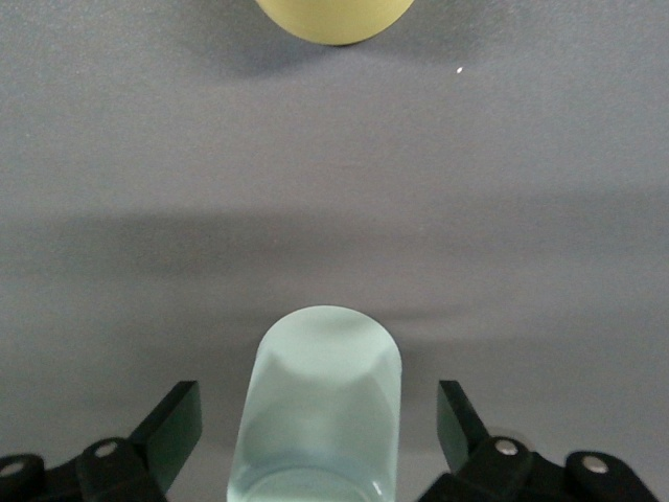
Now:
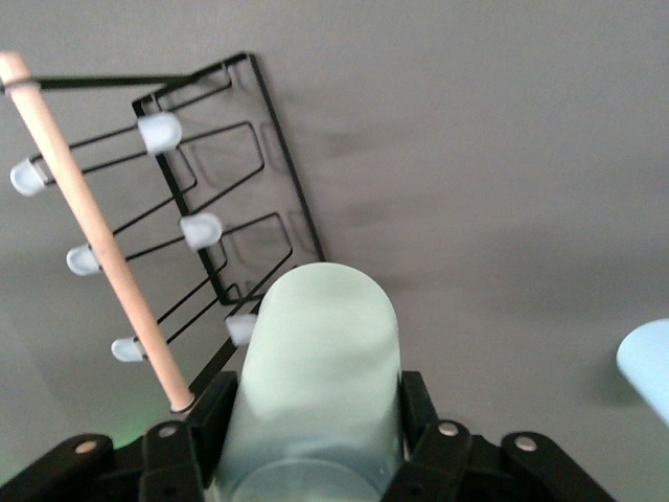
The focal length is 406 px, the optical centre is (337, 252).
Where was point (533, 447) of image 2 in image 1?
on the gripper
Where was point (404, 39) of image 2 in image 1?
out of view
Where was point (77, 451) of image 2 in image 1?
on the gripper
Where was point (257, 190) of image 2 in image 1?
out of view
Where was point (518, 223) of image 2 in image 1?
[121, 430]
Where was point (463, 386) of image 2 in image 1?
out of view
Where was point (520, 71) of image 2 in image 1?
[88, 216]
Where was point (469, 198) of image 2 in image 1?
[42, 386]
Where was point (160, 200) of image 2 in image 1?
out of view
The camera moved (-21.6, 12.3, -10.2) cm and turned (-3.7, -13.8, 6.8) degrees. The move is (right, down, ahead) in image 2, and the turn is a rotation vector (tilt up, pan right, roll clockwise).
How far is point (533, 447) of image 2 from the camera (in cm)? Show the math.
Same point in image 1: it moves with the camera, so can't triangulate
Depth: about 10.1 cm
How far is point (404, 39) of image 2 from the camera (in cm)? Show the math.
Same point in image 1: out of view, so can't triangulate
Depth: about 32.5 cm
